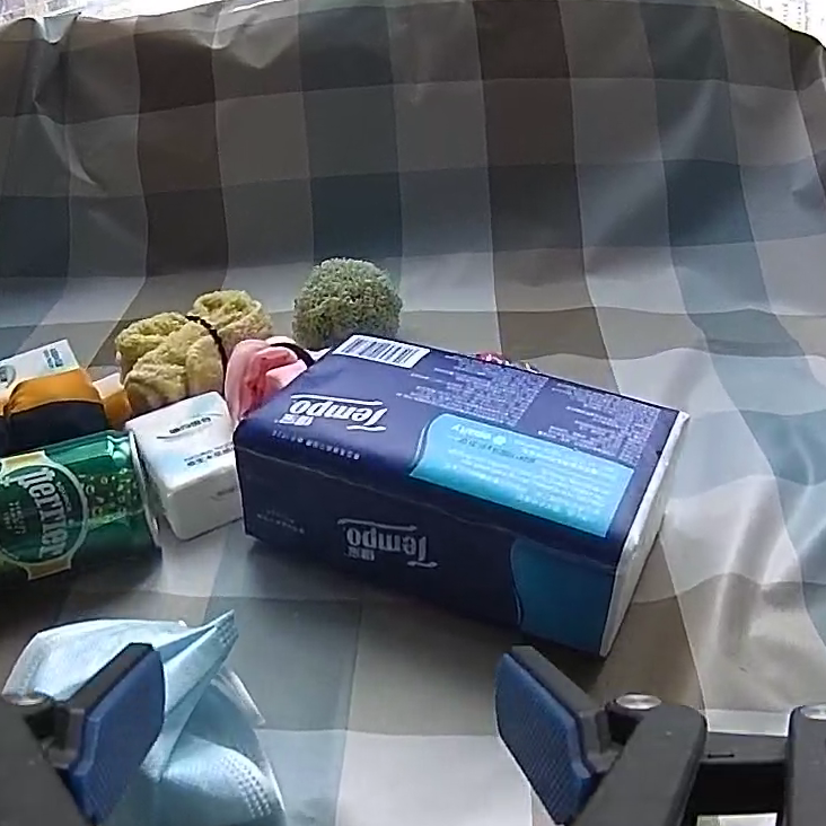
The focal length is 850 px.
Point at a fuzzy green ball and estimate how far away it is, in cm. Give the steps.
Location: (346, 300)
Edges: (293, 310), (399, 292)
Size in pixels = √((399 − 293)² + (310 − 292)²) = 108 px
True size ≈ 6.1 cm
Depth = focal length × true size / size in pixels = 850 × 6.1 / 108 = 48.0 cm
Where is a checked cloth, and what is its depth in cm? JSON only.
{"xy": [820, 526], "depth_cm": 32.9}
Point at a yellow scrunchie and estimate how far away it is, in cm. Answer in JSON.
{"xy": [191, 349], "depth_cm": 43.0}
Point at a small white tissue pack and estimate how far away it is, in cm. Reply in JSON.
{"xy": [191, 474], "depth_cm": 36.3}
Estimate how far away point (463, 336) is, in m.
0.51
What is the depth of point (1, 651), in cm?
32.6
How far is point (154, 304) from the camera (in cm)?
57.9
